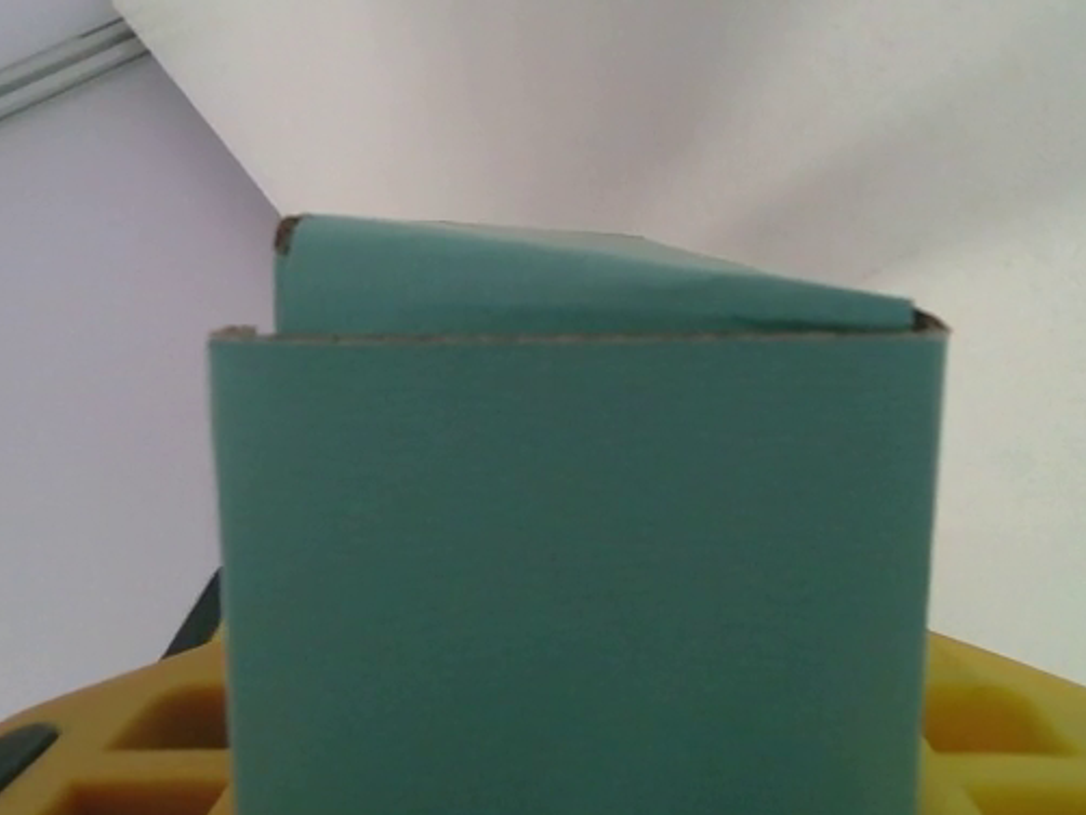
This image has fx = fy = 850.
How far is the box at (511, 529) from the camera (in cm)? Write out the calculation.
True size ≈ 4.2 cm
Endpoints: (221, 529), (931, 529)
Size in pixels = 931 − 221 = 710 px
Depth = focal length × true size ÷ size in pixels = 850 × 4.2 ÷ 710 = 5.0 cm
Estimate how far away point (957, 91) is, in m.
0.214
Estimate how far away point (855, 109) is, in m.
0.240
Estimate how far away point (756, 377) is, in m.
0.049
